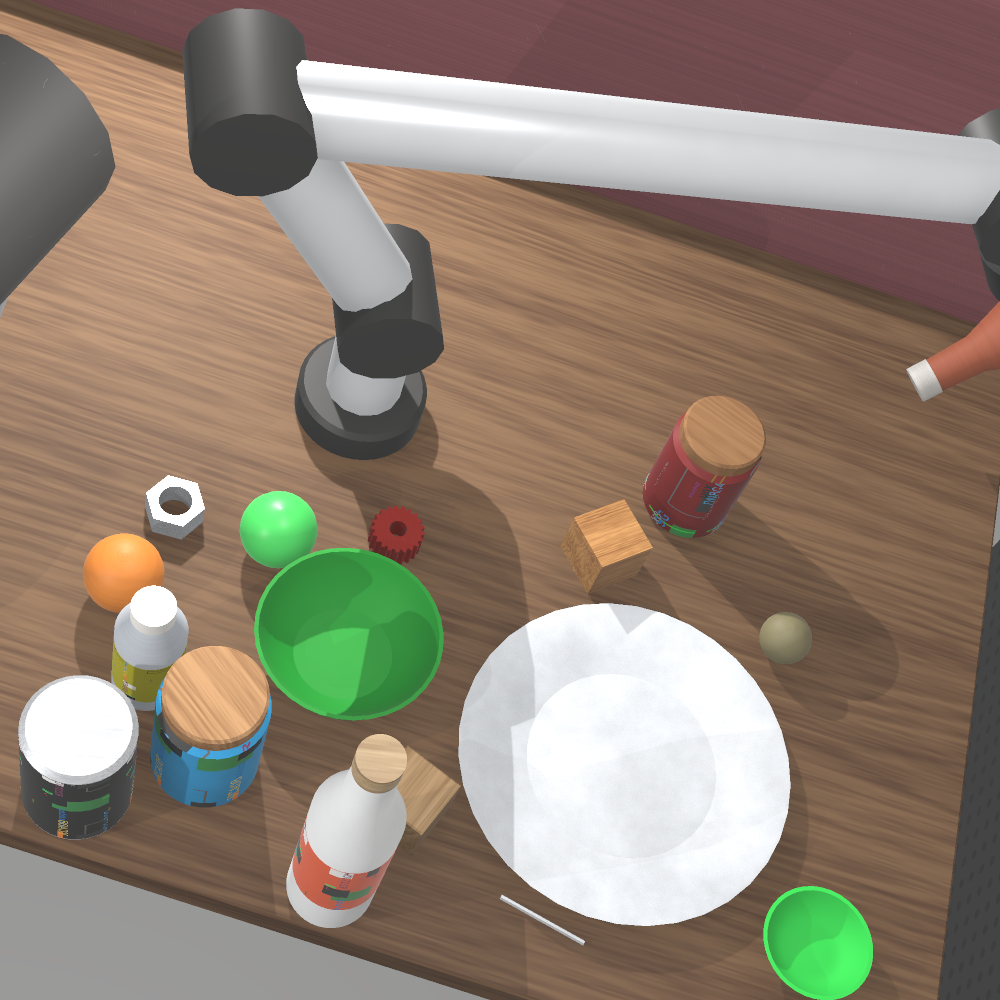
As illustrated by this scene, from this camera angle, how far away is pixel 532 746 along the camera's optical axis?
1.31 meters

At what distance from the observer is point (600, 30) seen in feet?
4.72

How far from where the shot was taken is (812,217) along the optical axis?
5.094ft

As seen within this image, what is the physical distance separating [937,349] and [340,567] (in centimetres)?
59.2

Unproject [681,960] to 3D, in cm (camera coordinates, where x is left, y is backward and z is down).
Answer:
(-12.6, -126.1, 32.0)

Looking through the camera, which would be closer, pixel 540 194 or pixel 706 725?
pixel 706 725

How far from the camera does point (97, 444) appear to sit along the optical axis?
136.8 cm

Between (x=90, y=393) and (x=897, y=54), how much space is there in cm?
66.9

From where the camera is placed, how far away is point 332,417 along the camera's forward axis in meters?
1.38

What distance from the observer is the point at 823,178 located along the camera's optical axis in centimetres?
119.4

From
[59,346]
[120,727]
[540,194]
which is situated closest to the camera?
[120,727]

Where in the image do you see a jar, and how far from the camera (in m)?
(704, 466), 1.349 m

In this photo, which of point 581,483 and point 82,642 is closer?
point 82,642

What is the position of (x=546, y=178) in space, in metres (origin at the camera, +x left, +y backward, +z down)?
(-0.030, -1.160, -0.206)

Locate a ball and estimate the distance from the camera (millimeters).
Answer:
[121,570], 1260 millimeters

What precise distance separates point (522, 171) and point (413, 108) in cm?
8.4

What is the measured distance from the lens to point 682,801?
1.32 m

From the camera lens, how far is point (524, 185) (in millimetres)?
1583

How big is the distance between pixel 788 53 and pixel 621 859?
63.1 cm
